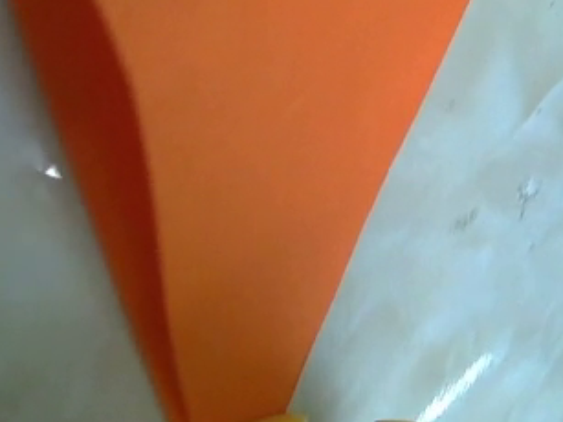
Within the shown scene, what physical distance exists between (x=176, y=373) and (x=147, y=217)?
1.9cm

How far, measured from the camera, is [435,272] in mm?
103

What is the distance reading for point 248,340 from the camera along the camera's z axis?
0.272ft

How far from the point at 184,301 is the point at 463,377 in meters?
0.061

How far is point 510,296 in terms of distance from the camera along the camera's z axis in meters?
0.120

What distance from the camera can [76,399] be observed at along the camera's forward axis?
0.071m

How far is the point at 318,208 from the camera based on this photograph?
0.083 meters

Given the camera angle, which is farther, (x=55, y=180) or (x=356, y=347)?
(x=356, y=347)

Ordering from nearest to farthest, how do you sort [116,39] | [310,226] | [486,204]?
[116,39]
[310,226]
[486,204]

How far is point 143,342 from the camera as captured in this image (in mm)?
74

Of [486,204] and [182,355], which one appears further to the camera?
[486,204]

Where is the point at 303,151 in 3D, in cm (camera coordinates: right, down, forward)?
(0.3, -0.7, 7.9)

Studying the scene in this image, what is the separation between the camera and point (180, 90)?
6.7cm

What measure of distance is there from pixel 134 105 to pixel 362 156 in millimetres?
31

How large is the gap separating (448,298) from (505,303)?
0.017 metres

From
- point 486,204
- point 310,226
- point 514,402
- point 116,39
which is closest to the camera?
point 116,39

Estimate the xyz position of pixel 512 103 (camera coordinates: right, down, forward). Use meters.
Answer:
(0.034, -0.016, 0.103)

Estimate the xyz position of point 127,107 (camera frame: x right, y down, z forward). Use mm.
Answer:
(-13, -9, 64)

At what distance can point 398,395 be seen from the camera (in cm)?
10.7

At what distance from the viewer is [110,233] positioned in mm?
67

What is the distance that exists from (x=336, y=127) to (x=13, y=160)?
0.116ft
